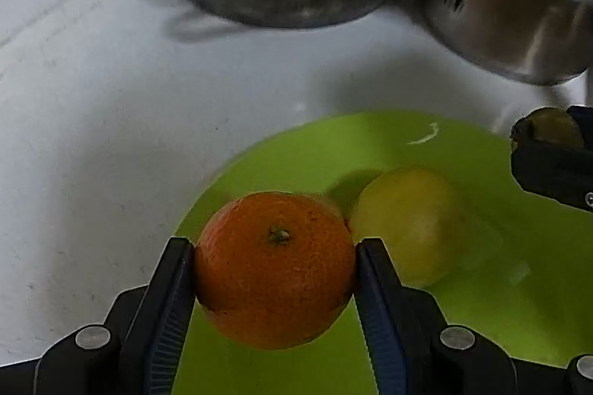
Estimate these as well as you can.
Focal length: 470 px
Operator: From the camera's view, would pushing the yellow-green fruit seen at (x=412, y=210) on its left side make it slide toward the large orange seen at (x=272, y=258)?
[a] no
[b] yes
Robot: [a] no
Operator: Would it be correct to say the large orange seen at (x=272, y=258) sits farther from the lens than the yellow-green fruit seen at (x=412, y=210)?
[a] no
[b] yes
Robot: [a] no
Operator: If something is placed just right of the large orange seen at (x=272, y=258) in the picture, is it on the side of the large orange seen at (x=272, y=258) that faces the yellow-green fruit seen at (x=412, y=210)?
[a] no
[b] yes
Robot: [b] yes
